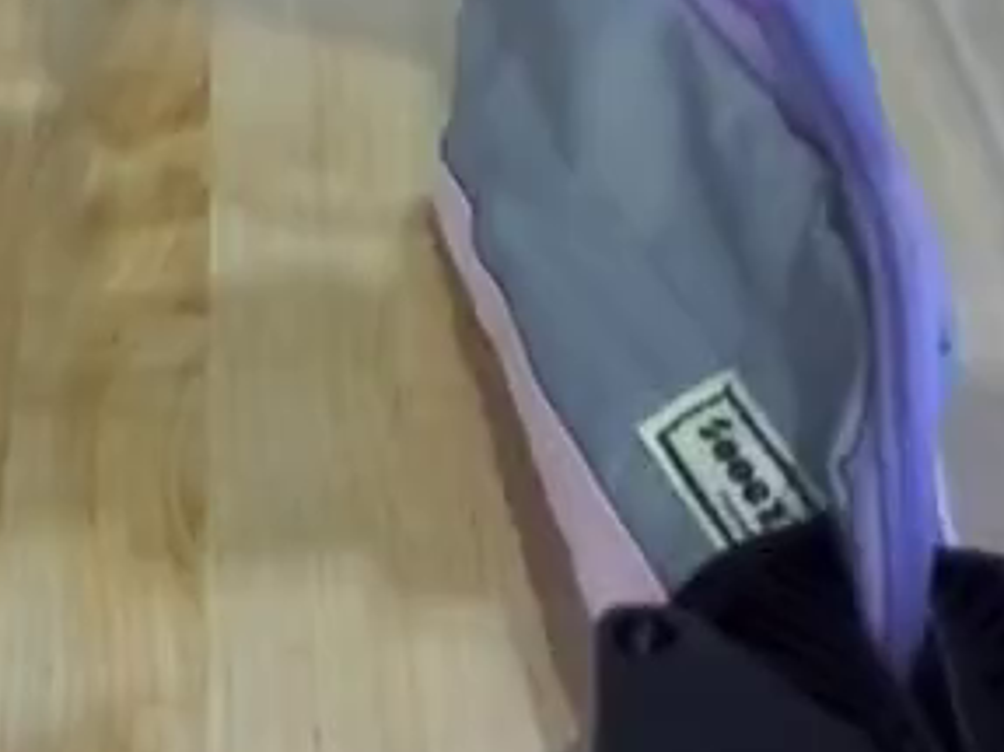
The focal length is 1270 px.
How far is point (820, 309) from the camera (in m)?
0.201
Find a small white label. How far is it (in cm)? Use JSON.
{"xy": [732, 456], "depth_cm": 20.4}
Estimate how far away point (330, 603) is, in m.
0.284
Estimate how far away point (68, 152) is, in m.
0.345
